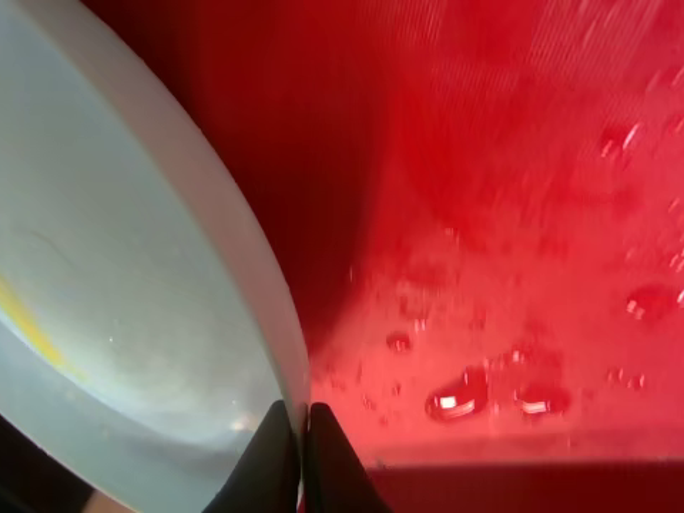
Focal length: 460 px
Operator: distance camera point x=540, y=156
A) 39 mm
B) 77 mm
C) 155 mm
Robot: B
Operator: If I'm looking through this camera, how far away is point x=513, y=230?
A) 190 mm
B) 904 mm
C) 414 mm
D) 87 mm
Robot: D
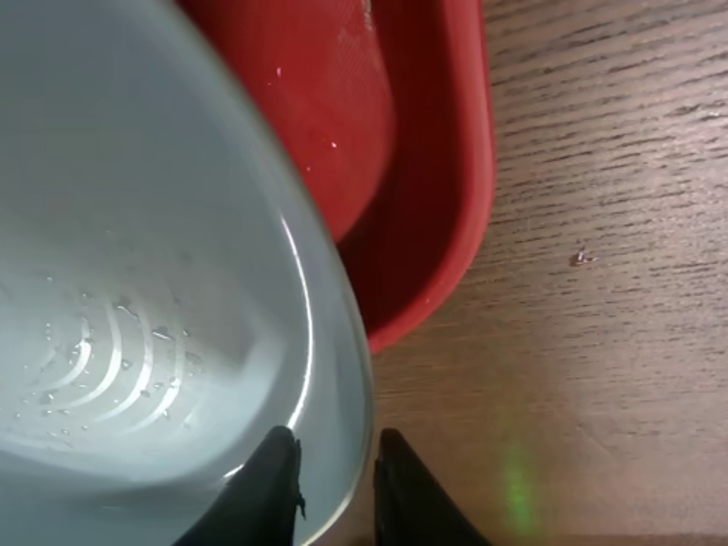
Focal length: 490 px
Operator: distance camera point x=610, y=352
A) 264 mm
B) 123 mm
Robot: B
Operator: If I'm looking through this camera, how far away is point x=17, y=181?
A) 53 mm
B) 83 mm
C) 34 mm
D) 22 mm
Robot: B
